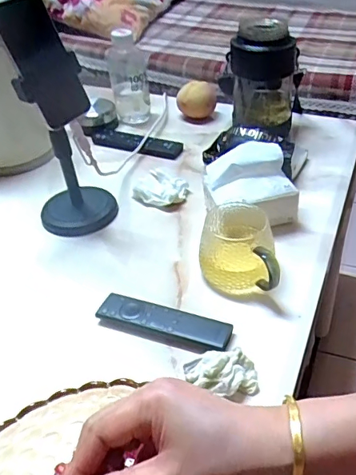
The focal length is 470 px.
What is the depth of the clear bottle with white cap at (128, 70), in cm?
90.8
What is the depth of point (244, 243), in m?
0.56
